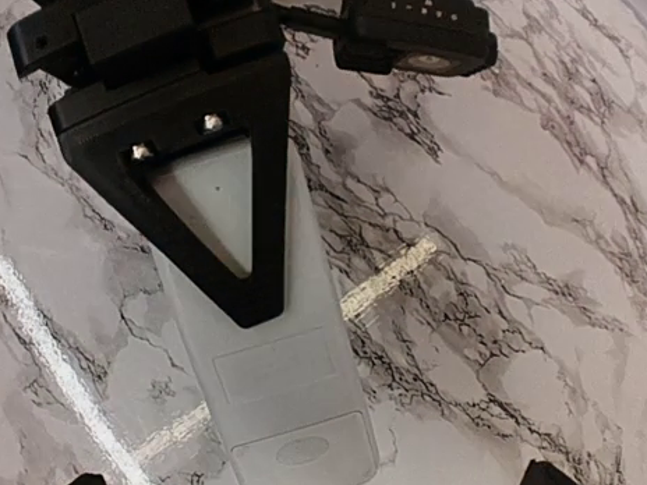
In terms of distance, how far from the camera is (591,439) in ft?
0.958

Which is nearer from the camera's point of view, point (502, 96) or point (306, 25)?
point (306, 25)

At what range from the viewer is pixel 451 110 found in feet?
1.105

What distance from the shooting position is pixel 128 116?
0.114m

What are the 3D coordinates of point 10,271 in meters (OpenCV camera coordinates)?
(-0.209, 0.017, 0.274)

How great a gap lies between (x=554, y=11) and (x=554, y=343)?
0.300m

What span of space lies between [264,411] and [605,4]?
0.495 m

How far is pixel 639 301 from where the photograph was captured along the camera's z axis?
321 millimetres

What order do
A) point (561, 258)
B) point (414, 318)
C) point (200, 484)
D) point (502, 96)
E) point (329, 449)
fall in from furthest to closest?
point (502, 96) → point (561, 258) → point (414, 318) → point (200, 484) → point (329, 449)

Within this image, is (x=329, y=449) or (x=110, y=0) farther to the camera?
(x=329, y=449)

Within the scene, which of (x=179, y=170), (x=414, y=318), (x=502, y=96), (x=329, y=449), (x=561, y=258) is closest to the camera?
(x=179, y=170)

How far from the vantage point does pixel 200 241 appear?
5.41 inches

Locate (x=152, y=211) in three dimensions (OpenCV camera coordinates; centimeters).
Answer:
(-4.8, -0.9, 12.9)

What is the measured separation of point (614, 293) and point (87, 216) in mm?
381

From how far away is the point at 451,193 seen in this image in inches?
12.63

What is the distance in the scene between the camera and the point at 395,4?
0.137 m

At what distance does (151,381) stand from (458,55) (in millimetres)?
242

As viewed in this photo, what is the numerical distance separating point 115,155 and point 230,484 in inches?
8.74

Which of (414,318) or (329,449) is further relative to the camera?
(414,318)

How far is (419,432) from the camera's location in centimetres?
28.2

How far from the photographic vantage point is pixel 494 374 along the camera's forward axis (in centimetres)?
29.5

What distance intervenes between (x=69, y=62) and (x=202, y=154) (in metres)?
0.050

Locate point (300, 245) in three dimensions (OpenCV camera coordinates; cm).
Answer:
(-0.7, 0.1, 15.1)
